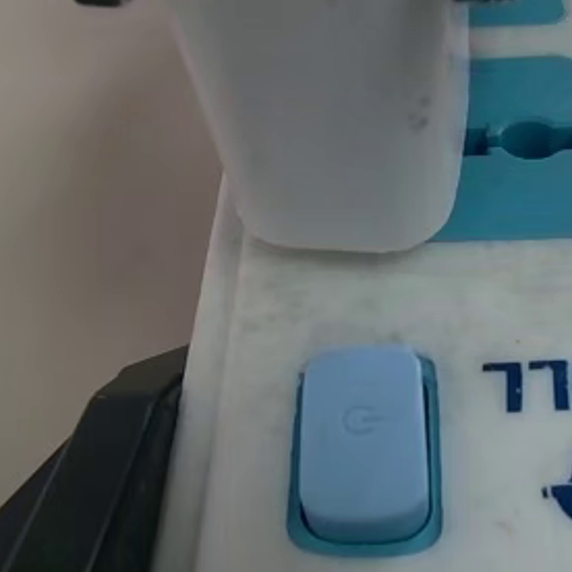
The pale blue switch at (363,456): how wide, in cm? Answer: Probably around 1.1 centimetres.
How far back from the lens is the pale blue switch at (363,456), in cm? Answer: About 7.0 centimetres from the camera.
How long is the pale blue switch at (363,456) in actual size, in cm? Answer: It measures roughly 1.8 centimetres.
